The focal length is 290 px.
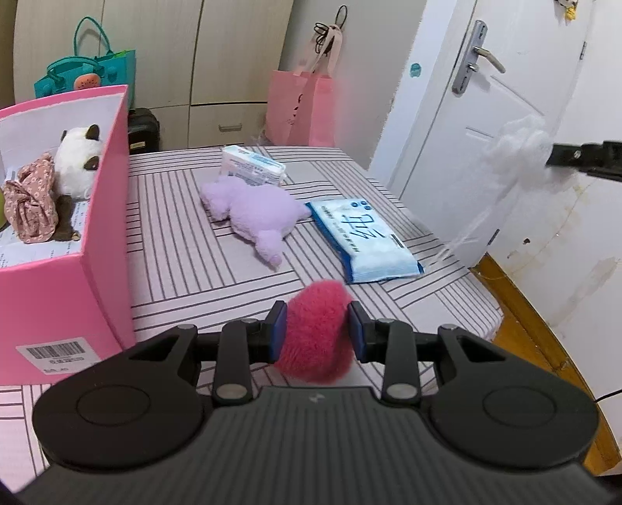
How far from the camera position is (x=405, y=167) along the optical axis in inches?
28.48

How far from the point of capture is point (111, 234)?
149mm

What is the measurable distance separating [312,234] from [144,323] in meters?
0.185

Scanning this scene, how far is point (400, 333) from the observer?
0.091 metres

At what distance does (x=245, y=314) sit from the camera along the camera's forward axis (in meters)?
0.208

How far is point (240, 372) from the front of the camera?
0.227 feet

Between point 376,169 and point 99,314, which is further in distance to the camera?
point 376,169

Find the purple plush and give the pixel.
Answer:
(252, 209)

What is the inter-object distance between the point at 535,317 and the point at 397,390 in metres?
1.549

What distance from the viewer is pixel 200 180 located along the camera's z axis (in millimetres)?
321

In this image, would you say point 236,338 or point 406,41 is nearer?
point 236,338

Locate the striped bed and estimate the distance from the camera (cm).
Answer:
[175,249], 23.5 cm

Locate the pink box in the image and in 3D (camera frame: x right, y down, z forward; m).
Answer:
(104,241), at (-0.110, 0.000, 0.123)

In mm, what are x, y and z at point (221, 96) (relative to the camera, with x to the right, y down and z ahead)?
(-349, -537, 953)

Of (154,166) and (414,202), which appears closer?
(154,166)

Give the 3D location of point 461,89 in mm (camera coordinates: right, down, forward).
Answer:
(372, -381, 592)

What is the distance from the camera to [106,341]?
0.368 ft

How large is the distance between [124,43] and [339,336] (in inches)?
40.47

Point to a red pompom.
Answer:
[316, 329]

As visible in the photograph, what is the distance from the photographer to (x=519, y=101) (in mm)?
700

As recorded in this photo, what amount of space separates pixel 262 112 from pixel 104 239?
1110 mm
